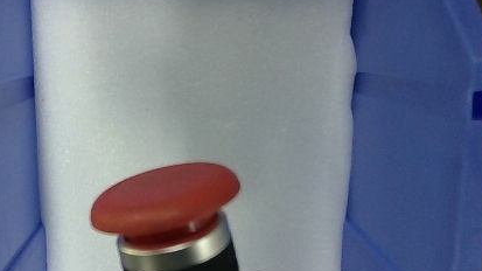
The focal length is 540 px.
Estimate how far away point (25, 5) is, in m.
0.280
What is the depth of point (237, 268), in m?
0.155
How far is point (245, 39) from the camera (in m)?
0.285
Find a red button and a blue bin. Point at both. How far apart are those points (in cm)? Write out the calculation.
Red button: pixel (167, 205), depth: about 15.1 cm
Blue bin: pixel (432, 65), depth: about 21.6 cm
Gap across the image: about 11.5 cm
Depth gap = 21.6 - 15.1 = 6.5 cm
Straight-line distance = sqrt(gap across the image^2 + depth gap^2) = sqrt(11.5^2 + 6.5^2) = 13.2 cm
